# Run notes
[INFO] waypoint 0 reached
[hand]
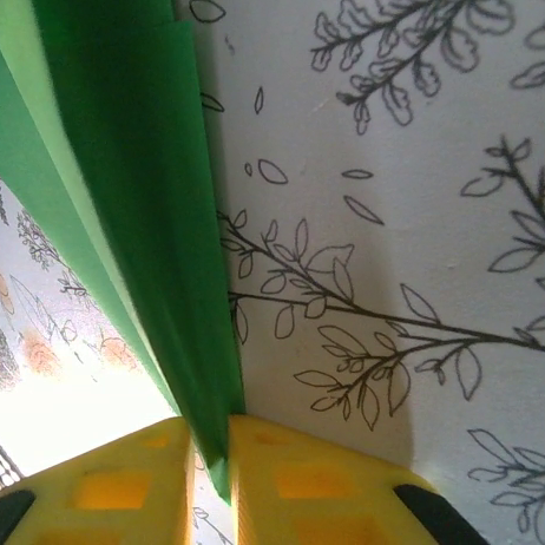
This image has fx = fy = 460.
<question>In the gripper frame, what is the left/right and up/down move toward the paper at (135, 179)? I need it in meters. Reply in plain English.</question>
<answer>That's 0.012 metres left and 0.053 metres up.</answer>
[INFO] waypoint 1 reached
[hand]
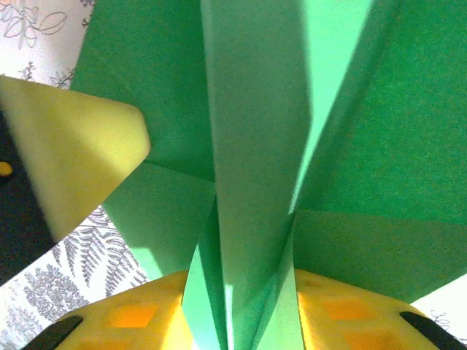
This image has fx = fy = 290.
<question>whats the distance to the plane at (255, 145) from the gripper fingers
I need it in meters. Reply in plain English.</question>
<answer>0.047 metres away.</answer>
